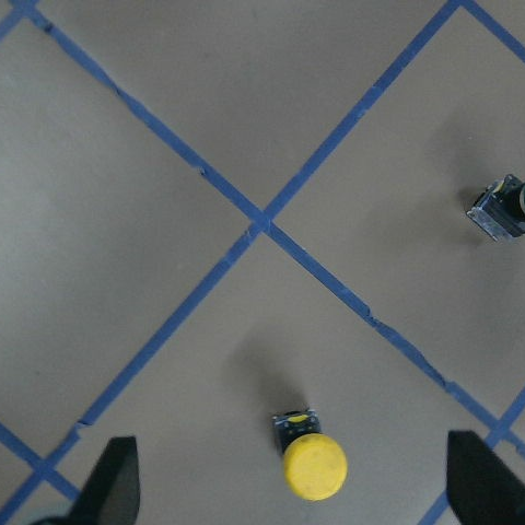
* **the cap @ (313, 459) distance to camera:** 29.8 cm
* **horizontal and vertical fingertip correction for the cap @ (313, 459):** Right: 2.4 cm, down: 7.3 cm
